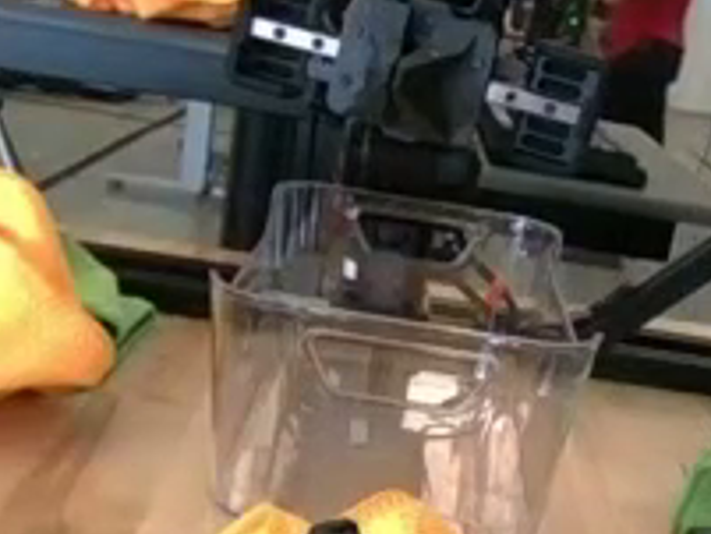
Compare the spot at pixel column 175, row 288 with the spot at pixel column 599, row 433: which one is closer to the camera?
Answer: the spot at pixel column 599, row 433
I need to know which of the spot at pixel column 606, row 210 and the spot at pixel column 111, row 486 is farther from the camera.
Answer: the spot at pixel column 606, row 210
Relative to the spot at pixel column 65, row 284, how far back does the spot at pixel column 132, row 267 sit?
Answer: 22.3 cm
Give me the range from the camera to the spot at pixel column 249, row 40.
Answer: 59.4 cm
